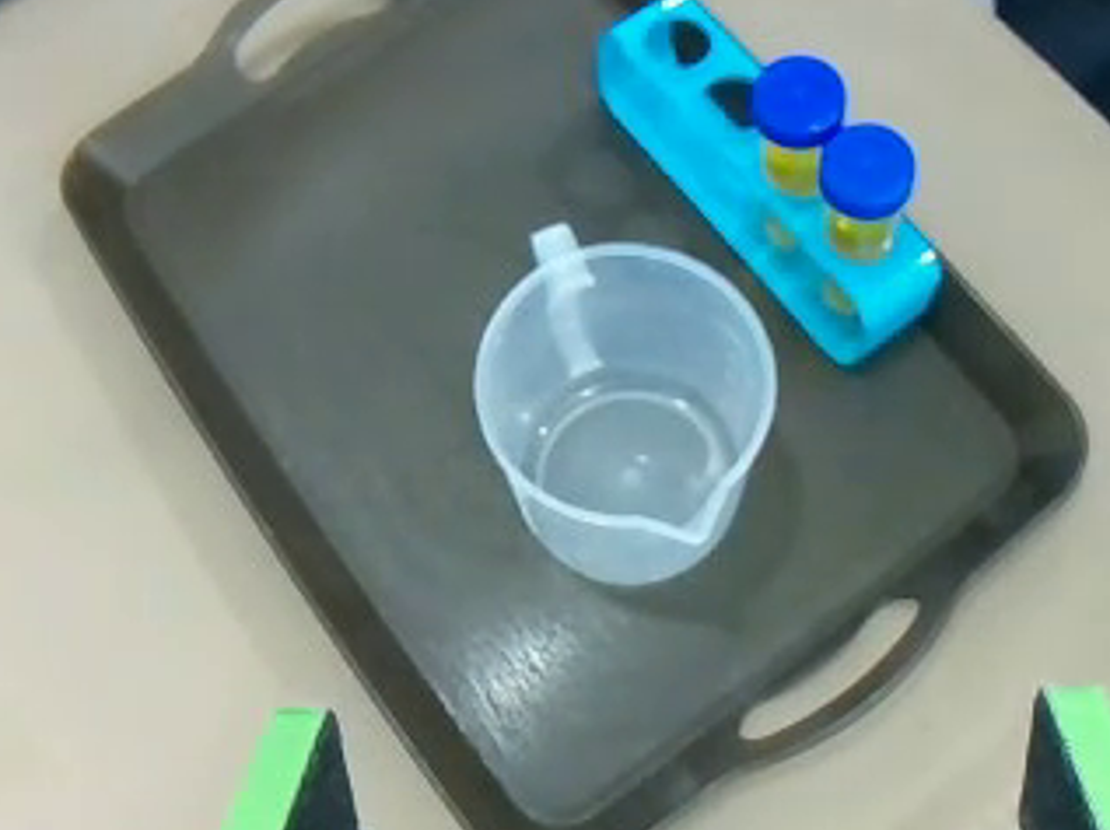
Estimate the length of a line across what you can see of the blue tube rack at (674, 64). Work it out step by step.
Physical span ~ 17.4 cm
Opposite edges: (628, 18), (903, 326)
Span in pixels = sqrt((903 - 628)**2 + (326 - 18)**2) = 413 px
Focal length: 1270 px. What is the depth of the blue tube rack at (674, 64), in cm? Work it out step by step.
Distance from the camera = focal length * physical span / span in pixels = 1270 * 17.4 / 413 = 53.5 cm
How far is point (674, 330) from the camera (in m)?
0.457
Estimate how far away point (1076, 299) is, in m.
0.543
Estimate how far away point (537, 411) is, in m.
0.481
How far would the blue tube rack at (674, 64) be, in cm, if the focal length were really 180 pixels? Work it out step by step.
Distance from the camera = focal length * physical span / span in pixels = 180 * 17.4 / 413 = 7.6 cm
